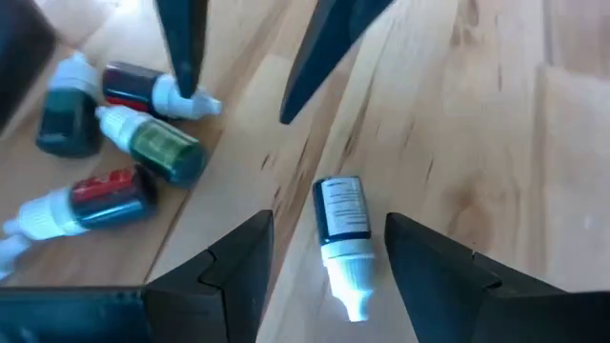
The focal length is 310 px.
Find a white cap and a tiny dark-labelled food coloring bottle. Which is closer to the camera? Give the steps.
White cap: at (348, 256), depth ≈ 10.2 cm
Tiny dark-labelled food coloring bottle: at (138, 87), depth ≈ 12.7 cm
Depths: 10.2 < 12.7
Closer to the camera: white cap
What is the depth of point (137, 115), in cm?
12.1
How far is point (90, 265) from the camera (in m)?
0.113
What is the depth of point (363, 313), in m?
0.102
